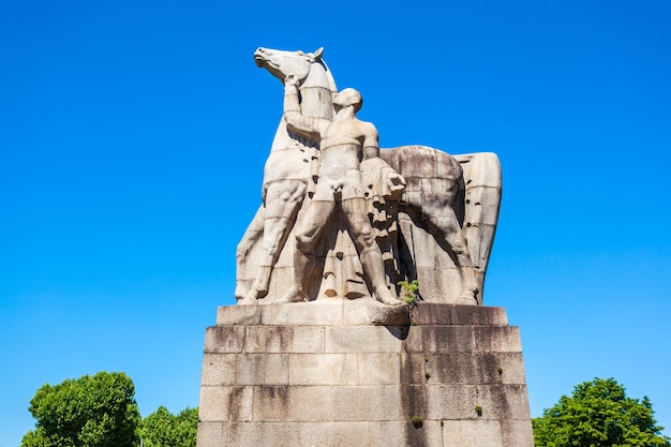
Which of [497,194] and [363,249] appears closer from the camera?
[363,249]

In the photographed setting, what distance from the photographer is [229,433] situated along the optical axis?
10344 mm

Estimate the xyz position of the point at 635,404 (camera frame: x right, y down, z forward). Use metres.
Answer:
(18.82, 11.38, 35.66)

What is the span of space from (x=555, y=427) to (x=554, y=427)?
0.22 feet

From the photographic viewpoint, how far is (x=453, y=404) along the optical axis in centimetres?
1043

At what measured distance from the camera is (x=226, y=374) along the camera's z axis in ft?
35.6

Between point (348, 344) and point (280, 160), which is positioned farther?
point (280, 160)

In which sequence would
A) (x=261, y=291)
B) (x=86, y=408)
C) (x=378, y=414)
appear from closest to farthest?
1. (x=378, y=414)
2. (x=261, y=291)
3. (x=86, y=408)

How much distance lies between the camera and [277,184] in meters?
12.6

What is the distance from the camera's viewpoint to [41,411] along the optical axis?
3403 cm

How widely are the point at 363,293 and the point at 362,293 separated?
0.03 m

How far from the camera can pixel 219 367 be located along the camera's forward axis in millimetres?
10922

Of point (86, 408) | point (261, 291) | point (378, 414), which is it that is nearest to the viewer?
point (378, 414)

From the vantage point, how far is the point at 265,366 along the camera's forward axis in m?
10.8

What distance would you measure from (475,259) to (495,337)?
2.06 m

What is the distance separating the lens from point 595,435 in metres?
34.0

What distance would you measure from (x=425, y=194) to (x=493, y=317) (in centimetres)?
308

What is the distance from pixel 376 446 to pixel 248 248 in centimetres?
530

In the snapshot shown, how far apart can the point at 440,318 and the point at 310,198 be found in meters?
3.78

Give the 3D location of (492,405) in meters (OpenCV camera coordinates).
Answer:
(2.92, 3.39, 10.55)

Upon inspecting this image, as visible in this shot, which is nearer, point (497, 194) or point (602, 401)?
point (497, 194)

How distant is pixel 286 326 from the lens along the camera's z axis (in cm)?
1101

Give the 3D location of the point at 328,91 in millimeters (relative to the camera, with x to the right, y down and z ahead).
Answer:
(-168, -3183, 13703)
